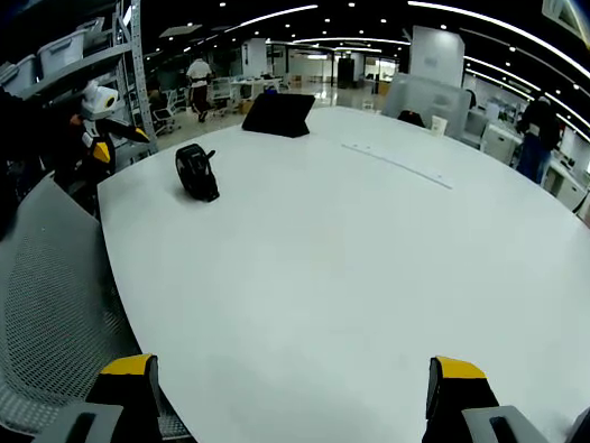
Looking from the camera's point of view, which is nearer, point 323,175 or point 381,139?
point 323,175

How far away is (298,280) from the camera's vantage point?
0.810 ft

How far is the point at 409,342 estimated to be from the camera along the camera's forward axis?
0.184 metres

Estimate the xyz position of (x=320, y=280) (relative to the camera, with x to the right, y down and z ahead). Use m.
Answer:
(0.027, 0.063, 0.246)

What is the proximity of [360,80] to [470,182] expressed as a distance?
5.974 metres

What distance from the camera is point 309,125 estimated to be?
0.702m

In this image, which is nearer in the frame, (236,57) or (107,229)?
(107,229)

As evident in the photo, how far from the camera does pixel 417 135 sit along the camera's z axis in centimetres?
69.7

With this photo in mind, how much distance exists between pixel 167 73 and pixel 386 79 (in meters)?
5.276

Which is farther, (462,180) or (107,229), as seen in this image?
(462,180)

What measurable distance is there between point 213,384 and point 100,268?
0.281 m

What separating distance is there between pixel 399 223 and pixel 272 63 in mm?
6503

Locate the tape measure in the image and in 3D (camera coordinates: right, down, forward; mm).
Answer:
[196, 172], at (-164, -85, 371)

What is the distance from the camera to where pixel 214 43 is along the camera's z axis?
4.625m

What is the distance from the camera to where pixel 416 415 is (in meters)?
0.128

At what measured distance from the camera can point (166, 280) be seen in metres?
0.244

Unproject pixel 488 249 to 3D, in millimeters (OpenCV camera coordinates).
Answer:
(302, 36, 279)

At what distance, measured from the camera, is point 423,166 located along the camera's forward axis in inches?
19.30
